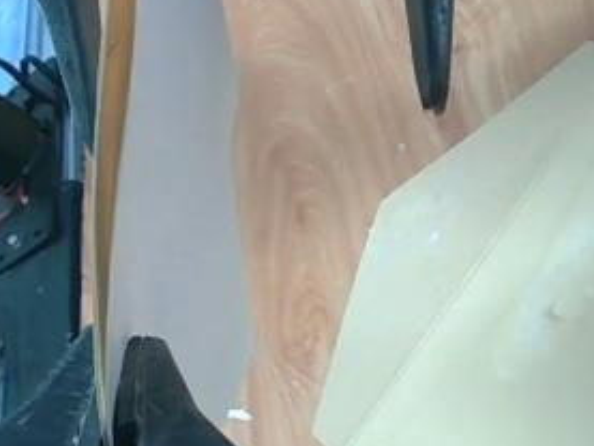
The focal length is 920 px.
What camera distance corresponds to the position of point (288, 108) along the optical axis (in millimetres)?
553

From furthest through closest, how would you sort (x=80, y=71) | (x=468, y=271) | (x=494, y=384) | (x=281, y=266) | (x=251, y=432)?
(x=281, y=266) → (x=251, y=432) → (x=468, y=271) → (x=494, y=384) → (x=80, y=71)

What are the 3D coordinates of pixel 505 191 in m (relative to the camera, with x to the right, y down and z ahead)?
(0.091, -0.014, 0.431)

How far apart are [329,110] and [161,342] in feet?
1.324

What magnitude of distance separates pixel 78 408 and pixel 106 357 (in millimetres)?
11

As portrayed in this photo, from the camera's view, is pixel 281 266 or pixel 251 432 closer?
pixel 251 432

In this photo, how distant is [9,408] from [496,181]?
343 millimetres

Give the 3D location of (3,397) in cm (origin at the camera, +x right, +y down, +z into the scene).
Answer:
(-19.5, 11.6, 58.6)

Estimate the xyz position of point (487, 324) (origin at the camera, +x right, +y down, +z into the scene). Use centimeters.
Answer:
(7.9, 4.3, 40.4)

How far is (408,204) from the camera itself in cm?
45.6

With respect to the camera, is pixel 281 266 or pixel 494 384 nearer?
pixel 494 384

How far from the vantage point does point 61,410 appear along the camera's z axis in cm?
10.4

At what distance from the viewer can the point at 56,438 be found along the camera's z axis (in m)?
0.095

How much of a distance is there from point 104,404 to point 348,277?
1.182 feet

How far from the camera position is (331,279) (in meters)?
0.470

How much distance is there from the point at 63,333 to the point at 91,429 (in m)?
0.504

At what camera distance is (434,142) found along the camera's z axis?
0.472 metres

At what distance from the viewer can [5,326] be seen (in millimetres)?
626

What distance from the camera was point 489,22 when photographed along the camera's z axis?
0.487 metres

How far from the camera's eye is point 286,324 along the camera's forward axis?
1.551ft

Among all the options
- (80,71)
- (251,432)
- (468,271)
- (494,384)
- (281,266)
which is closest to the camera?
(80,71)

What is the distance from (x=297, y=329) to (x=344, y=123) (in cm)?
12.2

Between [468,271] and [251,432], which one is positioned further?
[251,432]
